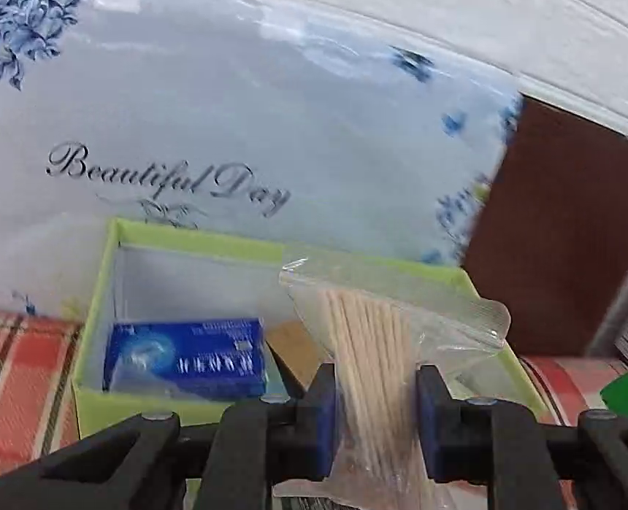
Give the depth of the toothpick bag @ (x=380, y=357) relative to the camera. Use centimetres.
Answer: It's roughly 14.6 centimetres from the lens.
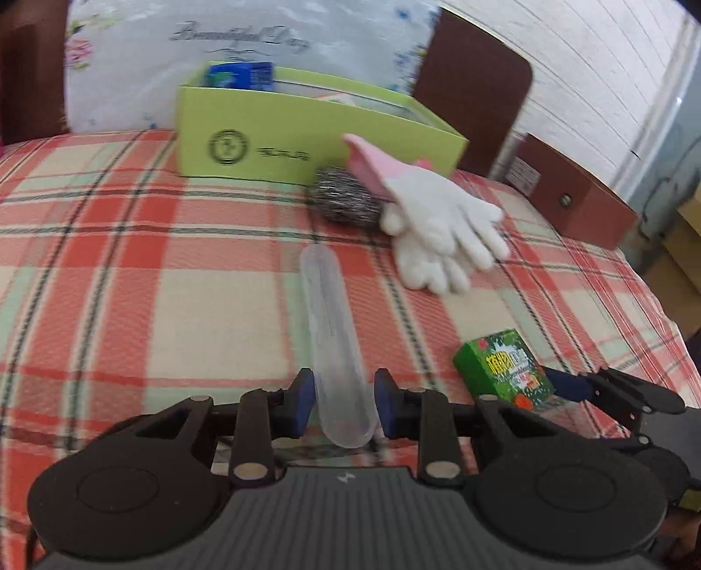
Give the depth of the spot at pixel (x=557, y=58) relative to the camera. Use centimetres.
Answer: It's roughly 37.1 centimetres from the lens.
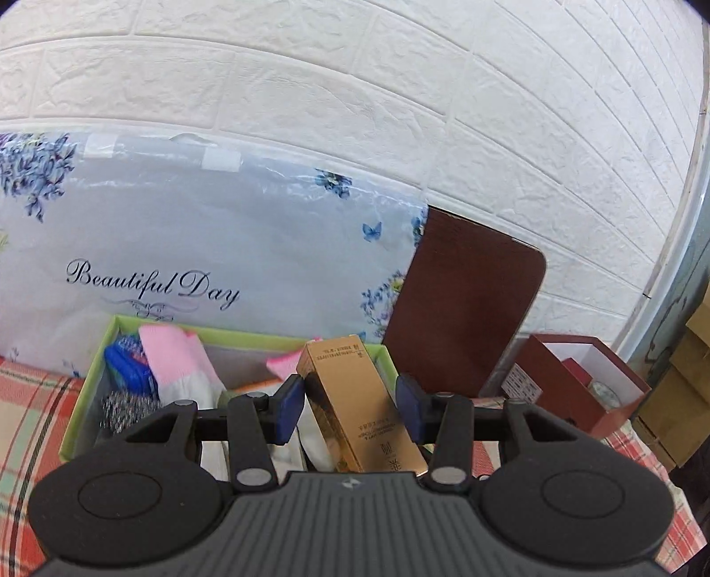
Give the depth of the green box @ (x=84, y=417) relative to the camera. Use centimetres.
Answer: It's roughly 16.7 centimetres from the lens.
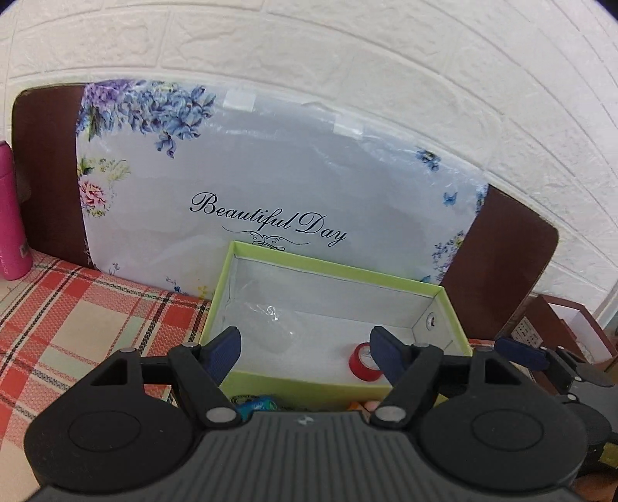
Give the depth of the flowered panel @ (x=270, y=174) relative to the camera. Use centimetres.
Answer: It's roughly 27.2 centimetres from the lens.
